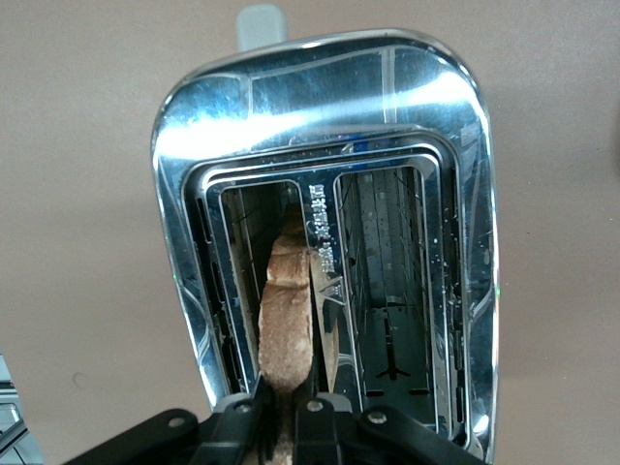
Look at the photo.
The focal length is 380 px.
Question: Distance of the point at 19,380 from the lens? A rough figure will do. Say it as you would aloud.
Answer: forty-six centimetres

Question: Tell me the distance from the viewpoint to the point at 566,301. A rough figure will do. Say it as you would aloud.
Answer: thirty-five centimetres

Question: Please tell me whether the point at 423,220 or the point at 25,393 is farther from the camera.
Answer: the point at 25,393

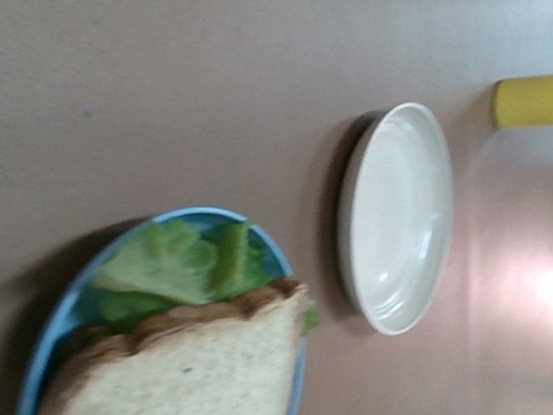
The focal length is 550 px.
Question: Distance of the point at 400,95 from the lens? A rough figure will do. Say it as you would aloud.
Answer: fifty-three centimetres

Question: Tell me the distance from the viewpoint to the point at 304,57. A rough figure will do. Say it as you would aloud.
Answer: forty centimetres

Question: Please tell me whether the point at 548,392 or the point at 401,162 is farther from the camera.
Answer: the point at 548,392

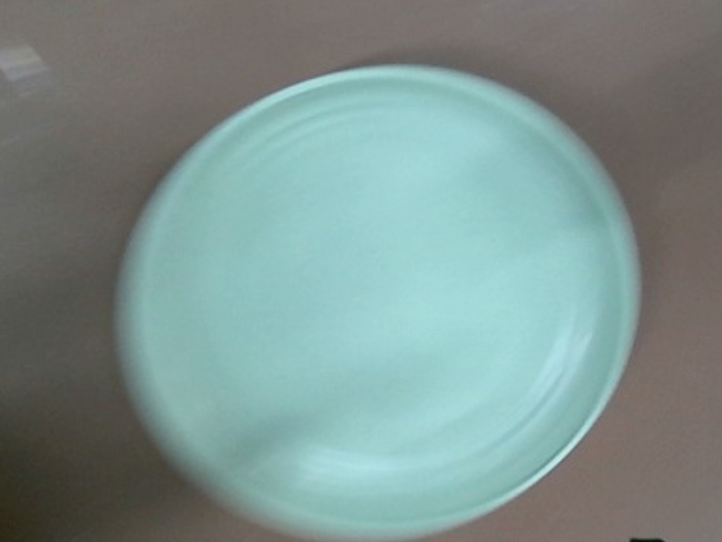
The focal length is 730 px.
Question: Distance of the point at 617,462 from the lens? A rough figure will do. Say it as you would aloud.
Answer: thirty-five centimetres

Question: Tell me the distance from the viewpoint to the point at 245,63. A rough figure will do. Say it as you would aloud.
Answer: twenty-eight centimetres

